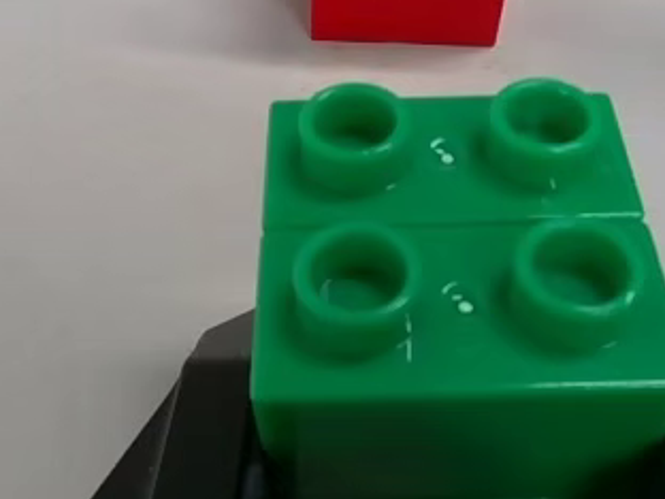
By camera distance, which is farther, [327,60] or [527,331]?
[327,60]

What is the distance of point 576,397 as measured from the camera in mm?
63

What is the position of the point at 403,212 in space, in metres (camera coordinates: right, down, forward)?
(0.006, -0.003, 0.074)

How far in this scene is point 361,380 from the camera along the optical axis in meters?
0.064

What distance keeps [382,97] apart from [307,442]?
1.29 inches

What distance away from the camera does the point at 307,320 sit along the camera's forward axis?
0.064 meters

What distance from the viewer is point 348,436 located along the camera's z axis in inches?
2.62

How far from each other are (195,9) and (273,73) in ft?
0.068

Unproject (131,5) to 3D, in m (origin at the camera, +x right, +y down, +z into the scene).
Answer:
(-0.033, -0.041, 0.142)

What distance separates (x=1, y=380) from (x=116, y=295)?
0.016 meters

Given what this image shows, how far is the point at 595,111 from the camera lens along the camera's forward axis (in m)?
0.078

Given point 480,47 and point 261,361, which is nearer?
point 261,361

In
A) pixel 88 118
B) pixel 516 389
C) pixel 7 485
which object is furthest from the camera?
pixel 88 118

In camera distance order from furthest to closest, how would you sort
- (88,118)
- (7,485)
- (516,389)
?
(88,118)
(7,485)
(516,389)

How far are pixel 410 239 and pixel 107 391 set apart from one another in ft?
0.135

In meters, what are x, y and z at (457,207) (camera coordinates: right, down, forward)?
(0.011, -0.004, 0.074)

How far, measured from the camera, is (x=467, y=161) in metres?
0.078

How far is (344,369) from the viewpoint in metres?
0.064

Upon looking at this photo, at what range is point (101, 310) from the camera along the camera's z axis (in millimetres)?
102

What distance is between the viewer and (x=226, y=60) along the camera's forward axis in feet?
0.440

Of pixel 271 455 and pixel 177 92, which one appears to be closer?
pixel 271 455
